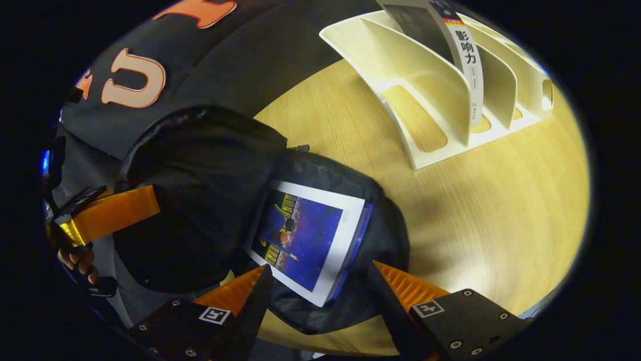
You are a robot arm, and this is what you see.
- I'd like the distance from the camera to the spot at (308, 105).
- Approximately 17.0 inches.
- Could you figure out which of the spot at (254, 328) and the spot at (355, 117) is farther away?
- The spot at (355, 117).
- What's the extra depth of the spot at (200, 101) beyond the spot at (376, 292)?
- Approximately 13.7 inches.
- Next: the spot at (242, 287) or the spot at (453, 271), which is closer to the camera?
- The spot at (242, 287).
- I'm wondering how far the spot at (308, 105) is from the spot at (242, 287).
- Approximately 17.7 inches.
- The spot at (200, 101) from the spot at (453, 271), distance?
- Approximately 29.3 inches.
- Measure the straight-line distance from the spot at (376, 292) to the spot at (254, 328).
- Approximately 3.5 inches.
